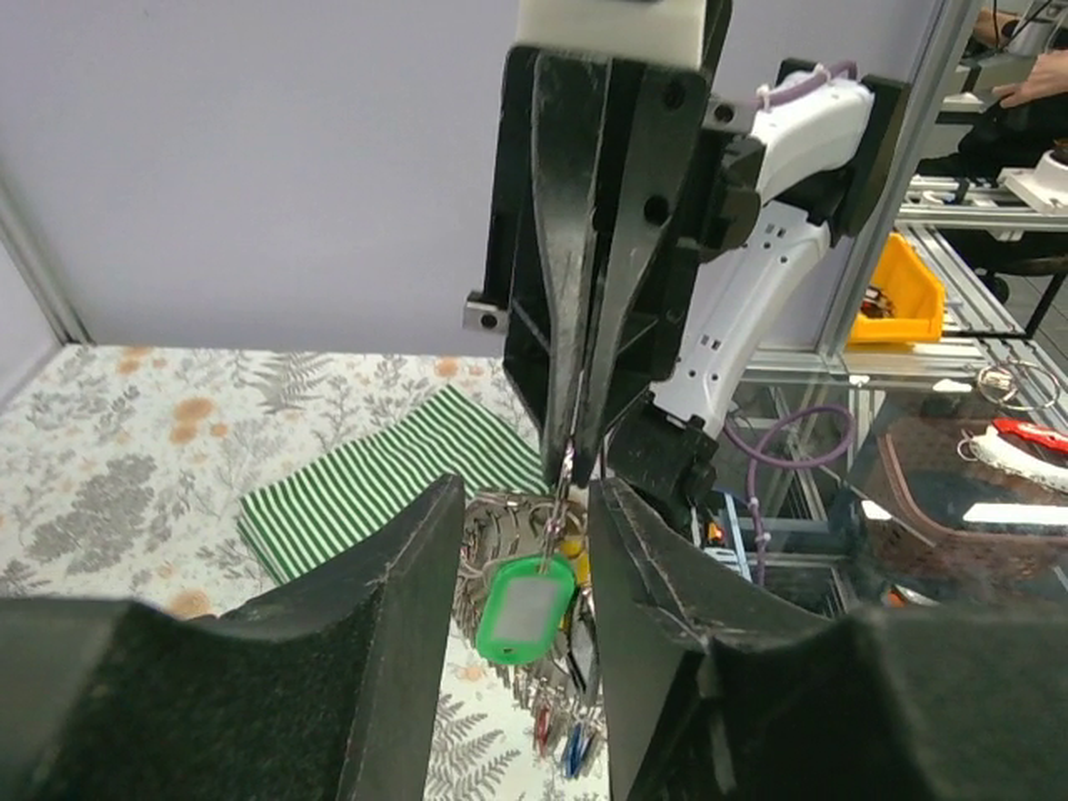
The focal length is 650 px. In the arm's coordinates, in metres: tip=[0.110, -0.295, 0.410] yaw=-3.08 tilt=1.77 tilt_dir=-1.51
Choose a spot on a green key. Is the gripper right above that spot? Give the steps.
Green key: at (528, 599)
Spot straight below the gripper: (521, 552)
Gap right in the image ≈ 0.002 m
Gap up in the image ≈ -0.007 m
Image right, in the arm's axes = (cos(yaw), sin(yaw)) = (cos(-3.08), sin(-3.08)) = (-0.998, -0.062)
Image up, in the arm's axes = (-sin(yaw), cos(yaw)) = (0.062, -0.998)
Move = gap right × image right + gap up × image up = 0.002 × (-0.998, -0.062) + (-0.007) × (0.062, -0.998) = (-0.002, 0.007) m
New position = tip + move = (0.110, -0.295) + (-0.002, 0.007) = (0.108, -0.288) m
Length of the move = √((-0.002)² + 0.007²) = 0.007 m
Lined up (within 0.02 m)? 0.007 < 0.02, so yes
